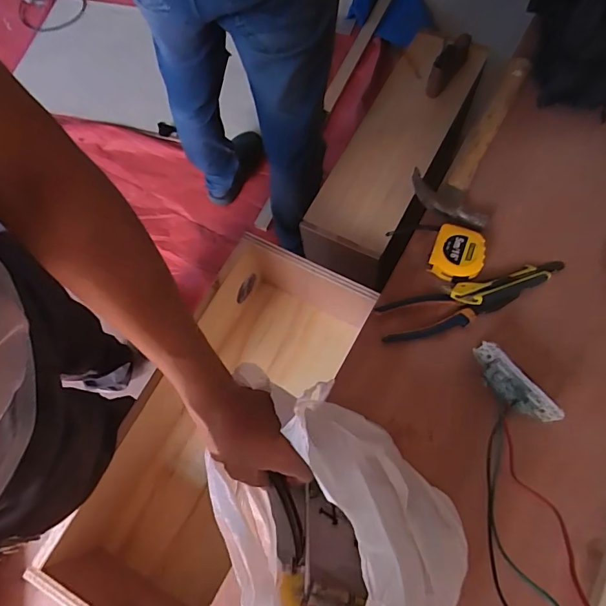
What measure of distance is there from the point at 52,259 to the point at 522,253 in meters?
0.56

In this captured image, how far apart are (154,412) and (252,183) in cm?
80.6

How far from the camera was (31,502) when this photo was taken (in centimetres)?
47.2

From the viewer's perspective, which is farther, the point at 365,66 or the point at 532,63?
the point at 365,66

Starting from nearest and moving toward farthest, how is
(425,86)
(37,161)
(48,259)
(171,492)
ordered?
(37,161) < (48,259) < (171,492) < (425,86)

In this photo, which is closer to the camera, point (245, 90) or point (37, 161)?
point (37, 161)

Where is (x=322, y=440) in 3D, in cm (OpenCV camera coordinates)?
(1.9, 13.6, 42.2)

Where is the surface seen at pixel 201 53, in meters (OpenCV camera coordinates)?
(-0.196, -0.484, 0.832)

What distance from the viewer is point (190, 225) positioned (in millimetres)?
1328

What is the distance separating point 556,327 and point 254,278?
0.54 m

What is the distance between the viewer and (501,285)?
1.804 feet

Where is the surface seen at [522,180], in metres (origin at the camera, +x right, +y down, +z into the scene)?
(0.327, -0.182, 0.636)

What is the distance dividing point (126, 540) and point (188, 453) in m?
0.18

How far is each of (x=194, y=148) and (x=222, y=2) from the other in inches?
20.41

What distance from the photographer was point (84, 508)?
79.2 centimetres

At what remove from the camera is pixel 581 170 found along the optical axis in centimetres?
65.0

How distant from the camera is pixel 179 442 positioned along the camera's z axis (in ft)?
2.79

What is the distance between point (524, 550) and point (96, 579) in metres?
0.69

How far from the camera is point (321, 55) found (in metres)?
0.72

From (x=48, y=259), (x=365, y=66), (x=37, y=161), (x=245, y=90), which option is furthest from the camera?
(x=365, y=66)

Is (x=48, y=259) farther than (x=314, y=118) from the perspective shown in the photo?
No

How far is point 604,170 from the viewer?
64.4 cm

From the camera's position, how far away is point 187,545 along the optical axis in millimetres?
791
